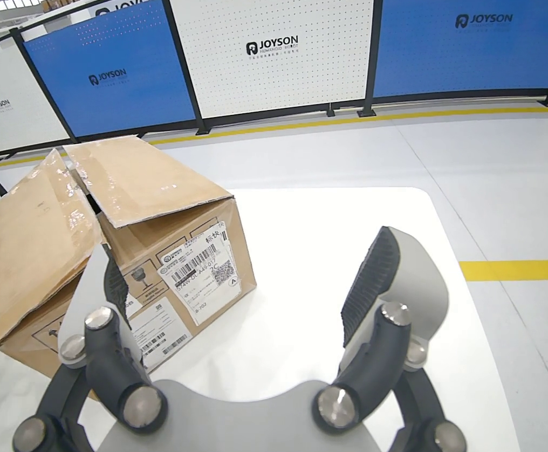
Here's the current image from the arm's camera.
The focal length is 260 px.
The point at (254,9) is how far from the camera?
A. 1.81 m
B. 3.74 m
A. 1.81 m
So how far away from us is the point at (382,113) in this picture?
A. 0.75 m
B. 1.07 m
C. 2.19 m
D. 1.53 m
C. 2.19 m
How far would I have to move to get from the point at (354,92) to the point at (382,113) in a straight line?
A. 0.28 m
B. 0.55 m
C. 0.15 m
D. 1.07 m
A. 0.28 m
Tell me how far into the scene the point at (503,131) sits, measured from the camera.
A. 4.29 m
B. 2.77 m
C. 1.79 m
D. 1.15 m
C. 1.79 m
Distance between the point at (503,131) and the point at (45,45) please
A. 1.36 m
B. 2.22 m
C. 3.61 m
C. 3.61 m
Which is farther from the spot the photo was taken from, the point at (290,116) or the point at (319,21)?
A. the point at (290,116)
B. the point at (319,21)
A. the point at (290,116)
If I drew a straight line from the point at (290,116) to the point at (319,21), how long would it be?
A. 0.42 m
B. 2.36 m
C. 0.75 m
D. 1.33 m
C. 0.75 m
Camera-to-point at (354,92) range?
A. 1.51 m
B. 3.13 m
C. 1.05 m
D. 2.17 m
D. 2.17 m
